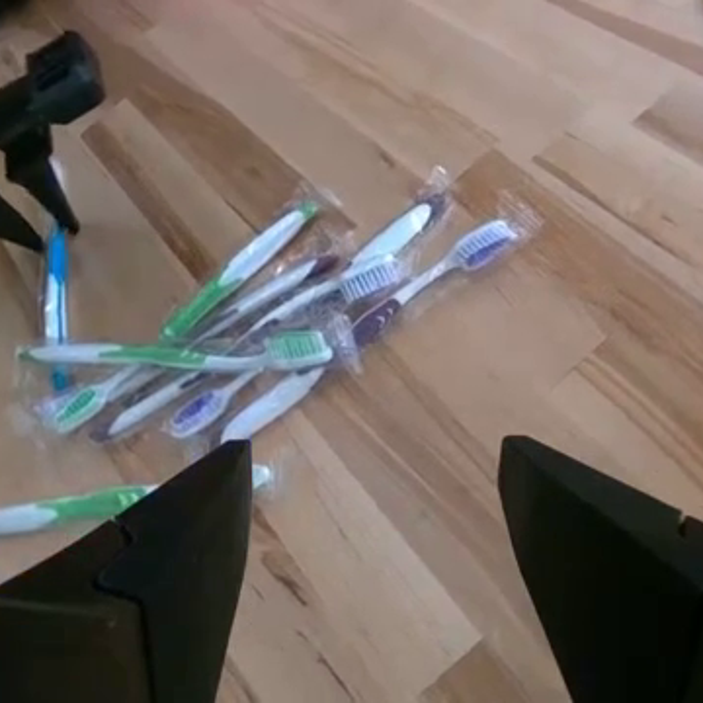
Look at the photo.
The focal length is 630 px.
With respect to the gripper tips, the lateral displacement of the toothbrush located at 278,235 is 3.8 cm left.
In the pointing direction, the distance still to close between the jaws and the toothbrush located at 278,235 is 25.8 cm.
